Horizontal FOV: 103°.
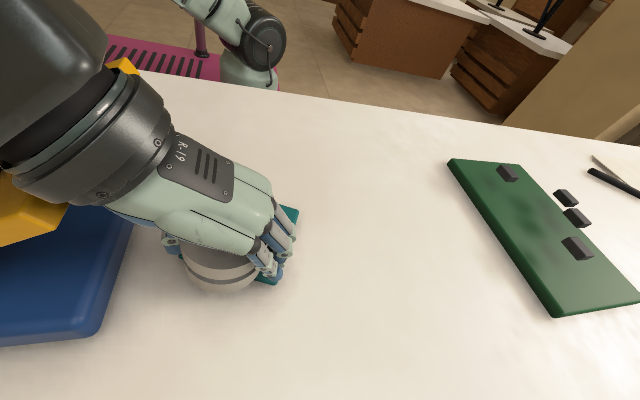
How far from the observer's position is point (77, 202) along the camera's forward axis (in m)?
0.107

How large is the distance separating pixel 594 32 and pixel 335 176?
2882 mm

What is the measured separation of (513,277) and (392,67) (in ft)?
10.220

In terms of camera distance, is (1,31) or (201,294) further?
(201,294)

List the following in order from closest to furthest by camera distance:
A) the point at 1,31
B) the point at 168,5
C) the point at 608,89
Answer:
the point at 1,31
the point at 608,89
the point at 168,5

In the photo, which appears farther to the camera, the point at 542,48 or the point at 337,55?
the point at 337,55

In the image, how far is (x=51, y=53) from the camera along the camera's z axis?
7.6 centimetres

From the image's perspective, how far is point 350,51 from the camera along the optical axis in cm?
276.3

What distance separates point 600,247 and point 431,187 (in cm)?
31.8

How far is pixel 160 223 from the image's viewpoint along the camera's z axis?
0.414 ft

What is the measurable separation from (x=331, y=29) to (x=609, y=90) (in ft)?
9.939

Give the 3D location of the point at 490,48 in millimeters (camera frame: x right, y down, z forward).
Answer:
(1917, -1704, 2869)

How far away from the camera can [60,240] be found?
200mm

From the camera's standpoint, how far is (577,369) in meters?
0.283

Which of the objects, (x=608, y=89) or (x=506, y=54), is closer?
(x=608, y=89)

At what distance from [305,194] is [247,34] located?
1.471 ft

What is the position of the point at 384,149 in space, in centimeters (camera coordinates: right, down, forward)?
(11.8, -9.2, 46.6)

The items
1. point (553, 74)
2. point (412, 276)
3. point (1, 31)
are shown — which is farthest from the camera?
point (553, 74)

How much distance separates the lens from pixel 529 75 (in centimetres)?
258.0

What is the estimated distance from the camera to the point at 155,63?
812 mm

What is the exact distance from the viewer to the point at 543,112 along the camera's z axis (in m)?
2.265

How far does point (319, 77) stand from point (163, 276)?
2583 millimetres

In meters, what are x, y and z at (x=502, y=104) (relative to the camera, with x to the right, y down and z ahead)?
(2.012, -1.053, 2.813)
